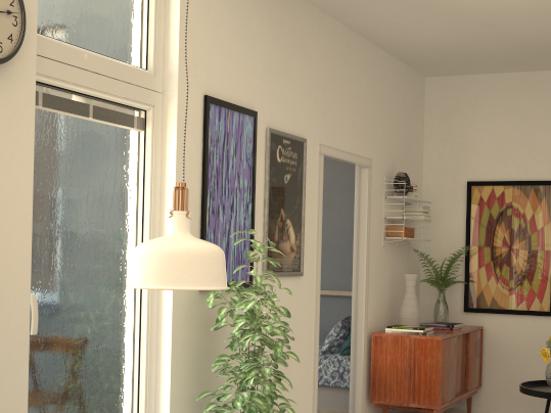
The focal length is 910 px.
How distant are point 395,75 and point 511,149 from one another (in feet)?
4.06

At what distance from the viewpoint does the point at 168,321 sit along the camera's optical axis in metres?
4.43

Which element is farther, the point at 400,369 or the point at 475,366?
the point at 475,366

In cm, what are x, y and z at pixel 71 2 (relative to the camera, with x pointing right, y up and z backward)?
(-86, 86, -397)

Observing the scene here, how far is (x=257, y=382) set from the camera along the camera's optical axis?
4400 mm

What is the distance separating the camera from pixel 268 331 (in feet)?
14.1

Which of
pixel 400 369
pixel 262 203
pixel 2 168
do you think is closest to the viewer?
pixel 2 168

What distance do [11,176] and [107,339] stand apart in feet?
3.36

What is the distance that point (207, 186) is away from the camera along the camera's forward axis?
15.4 ft

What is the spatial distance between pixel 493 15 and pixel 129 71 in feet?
9.01

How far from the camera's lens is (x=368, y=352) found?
6805 millimetres

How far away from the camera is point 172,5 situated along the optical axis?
4525 millimetres

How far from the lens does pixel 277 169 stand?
17.7ft

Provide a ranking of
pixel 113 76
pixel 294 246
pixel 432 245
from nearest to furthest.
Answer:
pixel 113 76 → pixel 294 246 → pixel 432 245

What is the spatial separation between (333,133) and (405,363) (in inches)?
70.9

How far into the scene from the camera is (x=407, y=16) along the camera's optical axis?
6.05 metres

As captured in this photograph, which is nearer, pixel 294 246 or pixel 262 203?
pixel 262 203

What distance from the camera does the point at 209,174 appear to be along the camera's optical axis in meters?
4.71

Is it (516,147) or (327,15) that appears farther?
(516,147)

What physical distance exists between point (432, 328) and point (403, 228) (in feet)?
2.70

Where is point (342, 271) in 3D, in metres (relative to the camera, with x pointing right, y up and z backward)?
(0.62, -0.60, -8.28)

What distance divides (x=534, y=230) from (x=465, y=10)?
2.40m

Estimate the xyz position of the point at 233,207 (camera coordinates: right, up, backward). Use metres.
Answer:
(-0.22, 0.00, -4.93)
